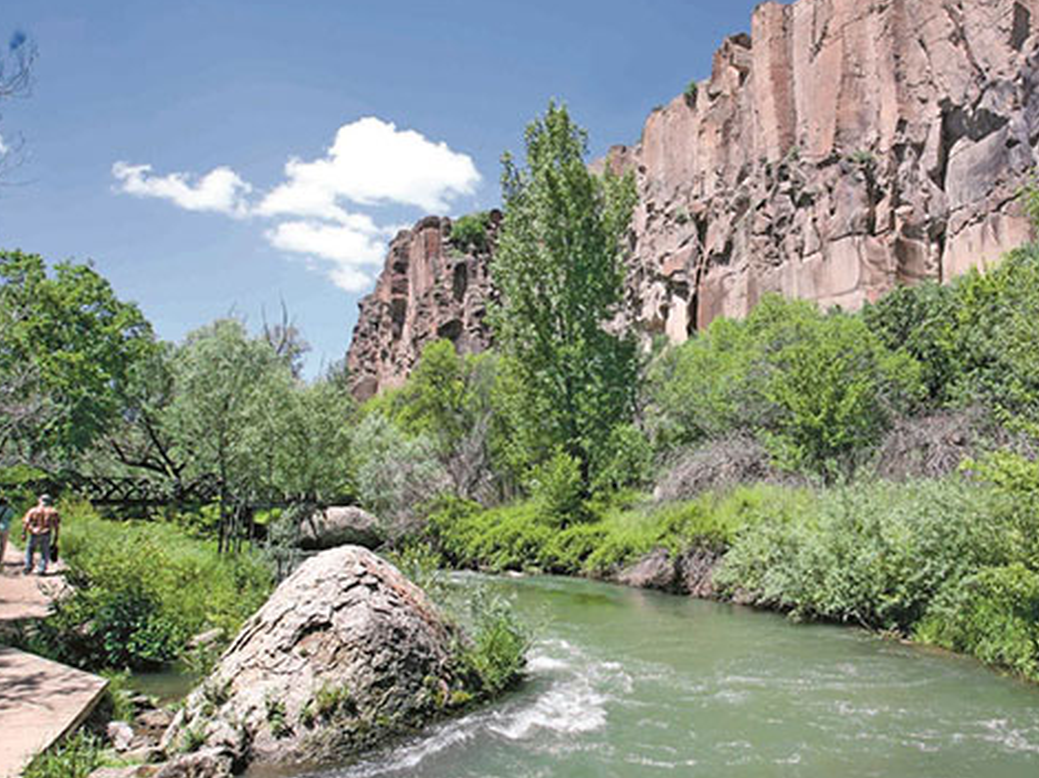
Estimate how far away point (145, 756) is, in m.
6.230
